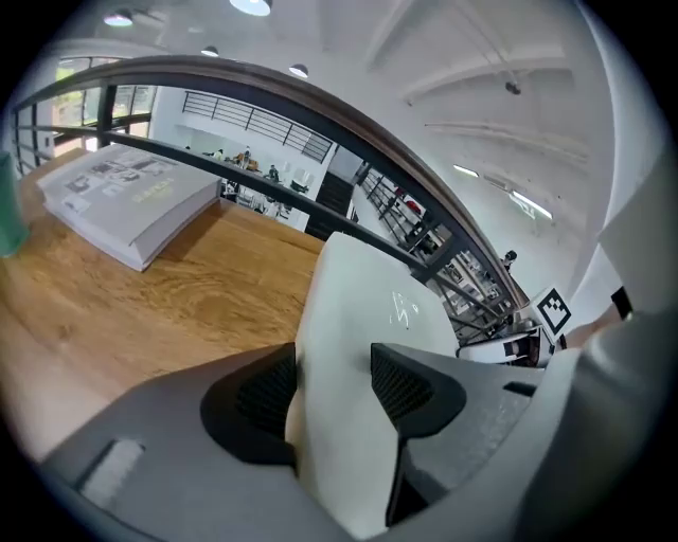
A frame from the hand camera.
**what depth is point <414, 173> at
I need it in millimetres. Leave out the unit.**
307

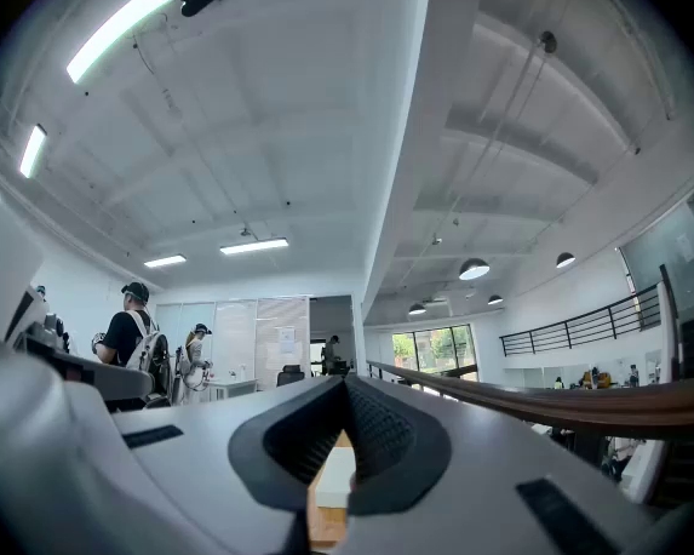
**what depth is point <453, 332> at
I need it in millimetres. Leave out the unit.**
6764

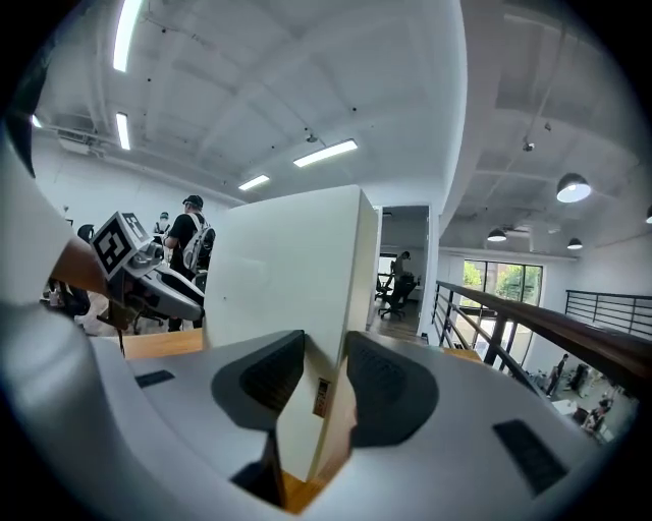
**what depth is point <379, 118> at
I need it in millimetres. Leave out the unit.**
1993

